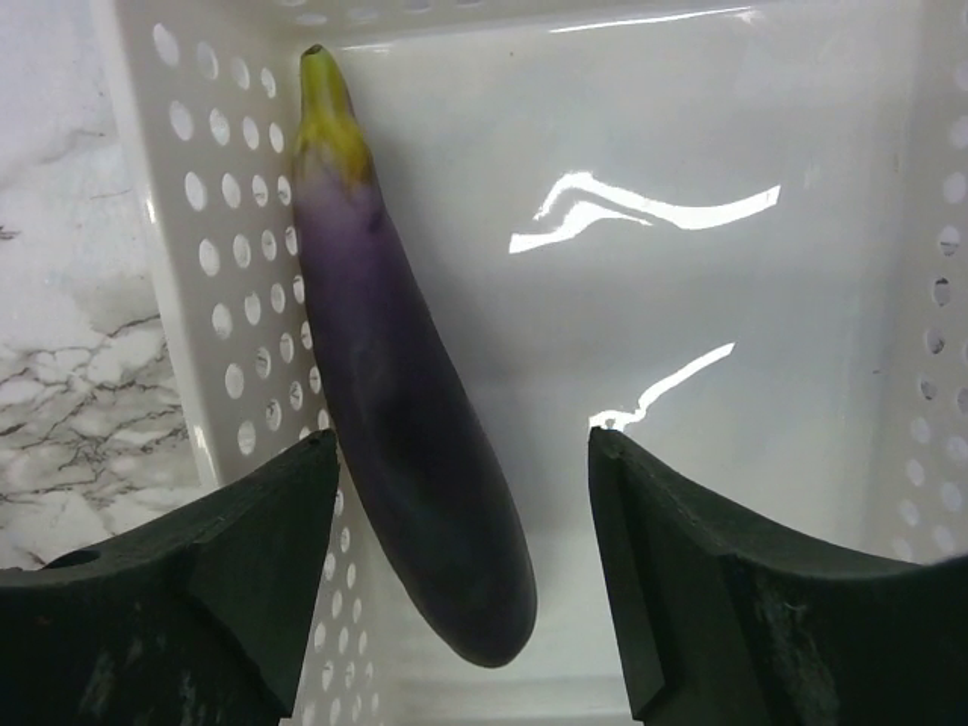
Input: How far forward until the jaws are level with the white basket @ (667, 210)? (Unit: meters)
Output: The white basket @ (667, 210): 0.082 m.
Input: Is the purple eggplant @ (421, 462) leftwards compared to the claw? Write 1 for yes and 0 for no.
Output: 1
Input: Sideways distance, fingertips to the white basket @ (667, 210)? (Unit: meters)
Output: I'd say 0.065 m to the right.
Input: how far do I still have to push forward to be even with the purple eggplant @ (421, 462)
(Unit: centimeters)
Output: The purple eggplant @ (421, 462): 1.0 cm.
